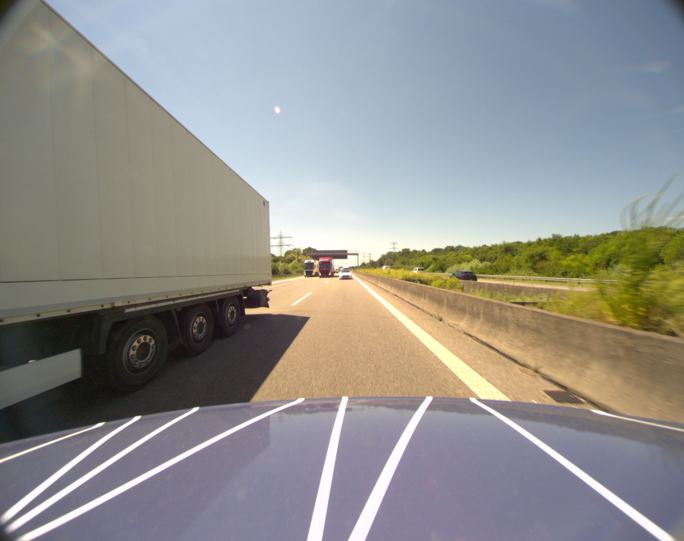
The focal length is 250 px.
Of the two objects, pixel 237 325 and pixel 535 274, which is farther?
pixel 535 274

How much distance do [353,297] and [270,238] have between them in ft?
21.5

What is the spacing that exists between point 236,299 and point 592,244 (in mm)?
83103

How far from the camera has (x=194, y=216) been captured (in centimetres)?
457

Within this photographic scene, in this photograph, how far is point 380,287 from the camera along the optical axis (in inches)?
747

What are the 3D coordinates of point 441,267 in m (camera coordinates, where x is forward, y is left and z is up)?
(70.60, -28.29, 0.81)

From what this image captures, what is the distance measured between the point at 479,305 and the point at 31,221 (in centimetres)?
1067

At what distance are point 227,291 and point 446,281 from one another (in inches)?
487

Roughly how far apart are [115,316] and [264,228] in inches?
226

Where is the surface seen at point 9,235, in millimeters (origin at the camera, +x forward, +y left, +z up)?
(2069, 2717, 282)

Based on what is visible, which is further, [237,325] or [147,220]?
[237,325]

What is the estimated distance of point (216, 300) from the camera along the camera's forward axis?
17.2ft

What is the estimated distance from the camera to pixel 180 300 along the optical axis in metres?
4.06

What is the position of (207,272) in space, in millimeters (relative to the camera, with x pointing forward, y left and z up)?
(4876, 2635, -47)

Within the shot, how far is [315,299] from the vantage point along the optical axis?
44.2ft

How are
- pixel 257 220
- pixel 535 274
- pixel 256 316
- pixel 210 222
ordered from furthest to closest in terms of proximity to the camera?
pixel 535 274 > pixel 256 316 > pixel 257 220 > pixel 210 222

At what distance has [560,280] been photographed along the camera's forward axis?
98.9 feet

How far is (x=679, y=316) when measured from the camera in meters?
2.42

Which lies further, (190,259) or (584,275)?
(584,275)

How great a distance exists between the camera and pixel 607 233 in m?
62.3

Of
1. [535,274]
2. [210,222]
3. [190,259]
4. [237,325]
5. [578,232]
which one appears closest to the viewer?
[190,259]

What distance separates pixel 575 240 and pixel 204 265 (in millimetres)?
89579

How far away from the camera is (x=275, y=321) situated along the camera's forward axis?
8215 mm
